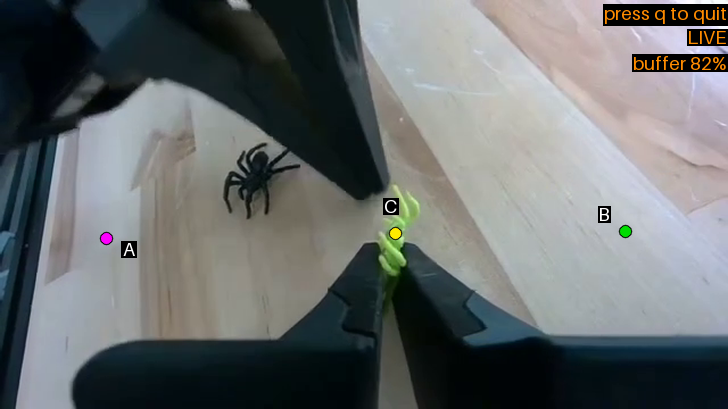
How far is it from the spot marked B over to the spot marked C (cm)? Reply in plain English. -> Just about 5.4 centimeters.
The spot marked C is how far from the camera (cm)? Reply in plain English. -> It's 10.1 centimeters away.
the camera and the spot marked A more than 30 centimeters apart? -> No
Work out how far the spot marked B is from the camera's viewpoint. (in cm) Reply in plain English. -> Looks like 8.3 centimeters.
